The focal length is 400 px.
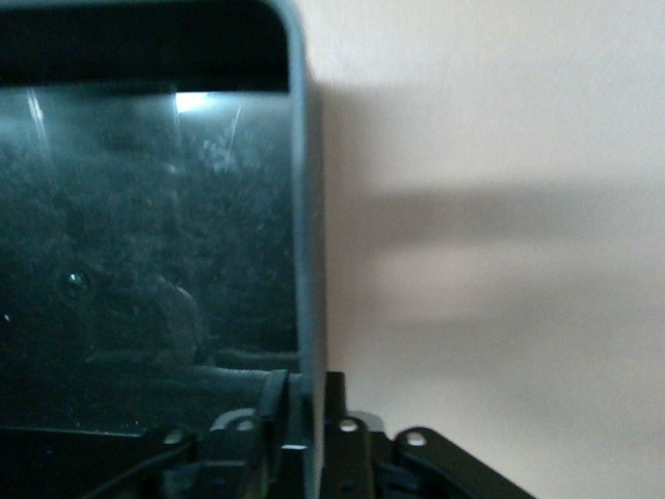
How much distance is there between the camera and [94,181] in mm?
227

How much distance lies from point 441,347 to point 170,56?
20.5 centimetres

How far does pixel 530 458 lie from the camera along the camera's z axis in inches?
9.54

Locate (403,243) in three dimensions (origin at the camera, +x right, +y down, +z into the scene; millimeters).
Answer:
(38, -4, 224)

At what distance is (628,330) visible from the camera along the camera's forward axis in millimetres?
214

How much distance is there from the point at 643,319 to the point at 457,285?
9.8 centimetres

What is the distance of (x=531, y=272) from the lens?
0.711ft

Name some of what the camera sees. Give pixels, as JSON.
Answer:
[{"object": "wall", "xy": [307, 208]}]

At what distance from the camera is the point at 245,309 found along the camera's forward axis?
0.238m

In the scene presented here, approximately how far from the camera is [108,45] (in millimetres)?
161

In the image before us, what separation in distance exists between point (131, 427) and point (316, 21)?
27.0 centimetres

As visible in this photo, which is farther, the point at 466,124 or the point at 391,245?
the point at 391,245

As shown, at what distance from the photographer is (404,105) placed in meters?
0.207

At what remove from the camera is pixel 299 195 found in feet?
0.392

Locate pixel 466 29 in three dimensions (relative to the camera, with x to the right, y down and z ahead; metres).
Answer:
(0.064, -0.108, 0.194)

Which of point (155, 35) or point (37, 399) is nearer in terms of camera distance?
point (155, 35)

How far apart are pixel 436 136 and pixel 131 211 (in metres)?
0.175

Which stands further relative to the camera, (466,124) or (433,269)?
(433,269)
